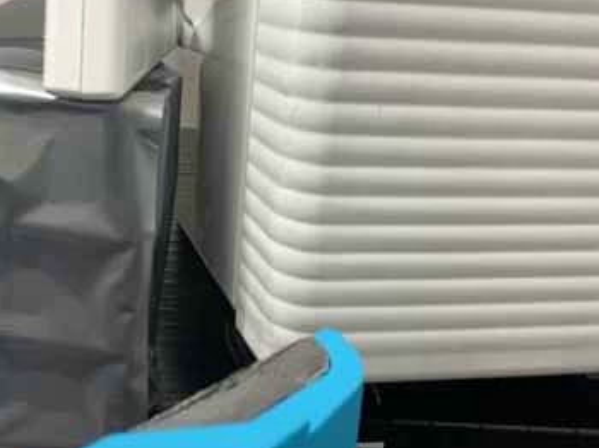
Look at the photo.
Input: At what distance from the camera does the taped grey block at pixel [2, 272] appear, in inches? Tell me briefly.
Output: It's roughly 8.0 inches from the lens.
Input: At what distance from the camera does the surface at [586, 105] appear, in inches? Tell me briefly.
Output: About 7.5 inches from the camera.
Input: Depth reading at the surface at [84, 324], in inches? Tell me briefly.
Output: That's 8.3 inches.
Input: What distance separates the surface at [358, 207] from the camera, in inches? Tell me briefly.
Output: Looks like 7.4 inches.
Input: I want to know how far the surface at [266, 12] is from the camera. In inches, please. Tell me briefly.
Output: About 7.7 inches.
Input: distance camera the surface at [551, 38]
In inches, please. Tell me briefly.
Output: Around 7.3 inches.
Input: Estimate the real-world distance between the surface at [266, 12] and the taped grey block at pixel [2, 272]. In inches, please. Tell me briefly.
Output: They're about 4.0 inches apart.
